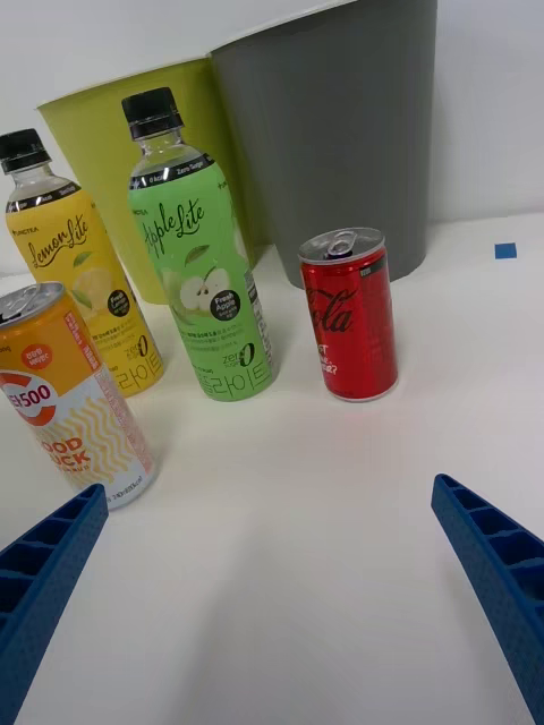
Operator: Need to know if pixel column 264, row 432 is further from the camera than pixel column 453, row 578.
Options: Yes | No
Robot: Yes
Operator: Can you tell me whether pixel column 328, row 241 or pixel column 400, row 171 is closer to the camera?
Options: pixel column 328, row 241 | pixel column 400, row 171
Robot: pixel column 328, row 241
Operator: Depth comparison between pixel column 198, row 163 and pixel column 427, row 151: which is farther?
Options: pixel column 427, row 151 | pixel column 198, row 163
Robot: pixel column 427, row 151
